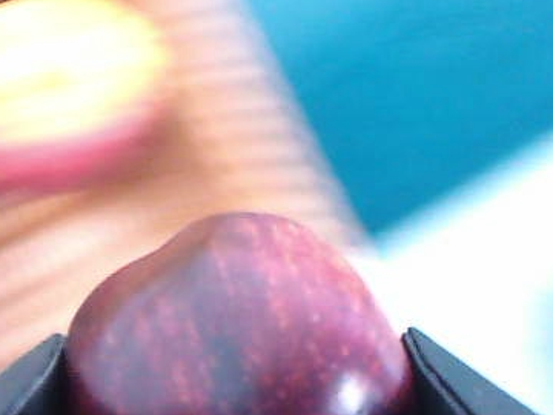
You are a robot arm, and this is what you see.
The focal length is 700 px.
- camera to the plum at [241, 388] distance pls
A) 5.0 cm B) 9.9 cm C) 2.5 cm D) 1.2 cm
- B
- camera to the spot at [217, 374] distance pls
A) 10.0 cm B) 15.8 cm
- A
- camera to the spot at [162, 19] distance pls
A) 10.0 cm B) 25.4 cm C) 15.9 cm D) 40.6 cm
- B
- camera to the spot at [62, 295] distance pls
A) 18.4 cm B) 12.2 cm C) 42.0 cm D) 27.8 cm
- D
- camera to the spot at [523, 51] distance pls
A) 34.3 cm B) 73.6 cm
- A
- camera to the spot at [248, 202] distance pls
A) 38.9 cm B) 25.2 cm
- B
